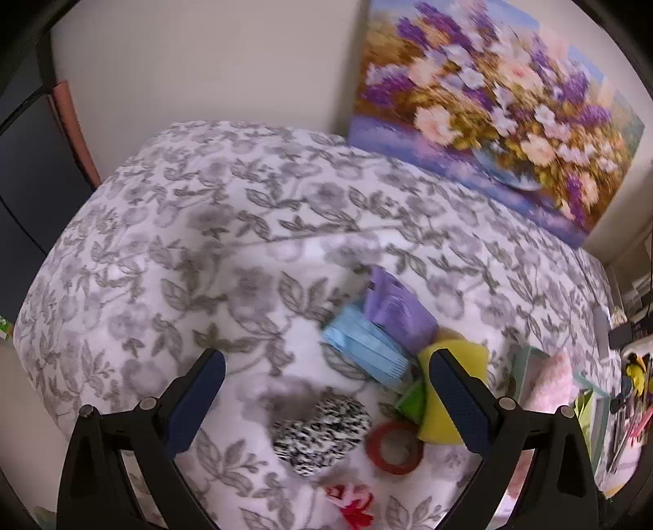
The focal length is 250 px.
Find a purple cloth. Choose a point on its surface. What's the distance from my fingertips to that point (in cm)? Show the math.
Where the fingertips would meet: at (325, 345), depth ~ 13.1 cm
Purple cloth: at (398, 309), depth ~ 23.0 cm
Forward = object depth - fingertip depth = 23.0 - 13.1 = 9.9 cm
Right of the fingertips ~ 6.9 cm
Down from the fingertips ~ -0.7 cm
Total distance = sqrt(forward**2 + right**2 + down**2) = sqrt(9.9**2 + 6.9**2 + (-0.7)**2) = 12.1 cm
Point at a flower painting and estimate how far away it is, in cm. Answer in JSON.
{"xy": [489, 109], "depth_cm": 28.0}
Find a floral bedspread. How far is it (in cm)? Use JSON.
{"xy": [183, 228], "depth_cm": 31.5}
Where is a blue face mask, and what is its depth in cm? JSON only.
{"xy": [367, 350], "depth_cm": 22.8}
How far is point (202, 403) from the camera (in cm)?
8.2
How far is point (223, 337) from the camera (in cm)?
24.6
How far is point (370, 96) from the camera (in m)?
0.348
